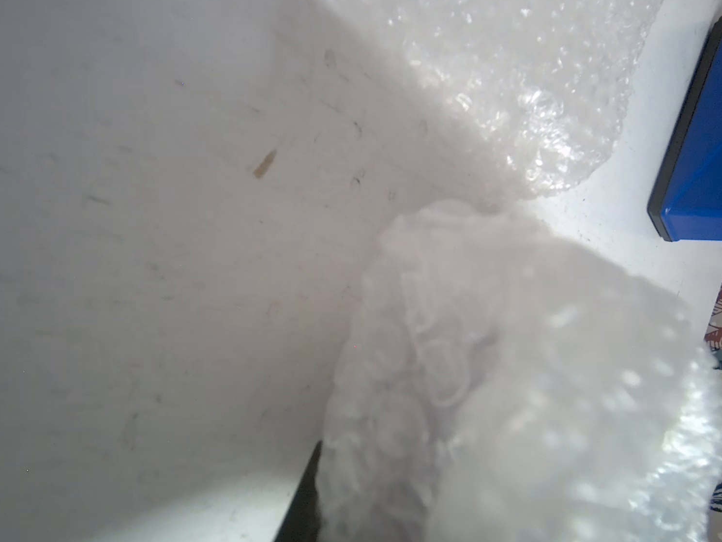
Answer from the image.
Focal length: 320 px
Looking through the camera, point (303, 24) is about 8 centimetres away.
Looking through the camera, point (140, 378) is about 8 centimetres away.
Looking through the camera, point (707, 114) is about 23 centimetres away.
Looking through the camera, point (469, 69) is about 11 centimetres away.
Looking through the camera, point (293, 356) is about 10 centimetres away.
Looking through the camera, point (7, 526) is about 7 centimetres away.
